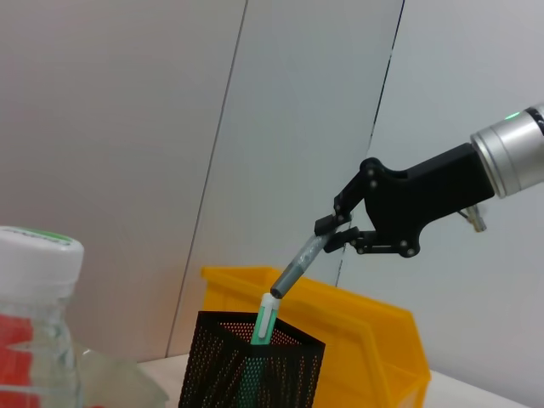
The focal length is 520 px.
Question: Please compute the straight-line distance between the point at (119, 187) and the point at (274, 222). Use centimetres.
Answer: 28.1 centimeters

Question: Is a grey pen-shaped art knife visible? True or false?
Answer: true

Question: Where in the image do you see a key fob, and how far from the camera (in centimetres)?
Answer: not in frame

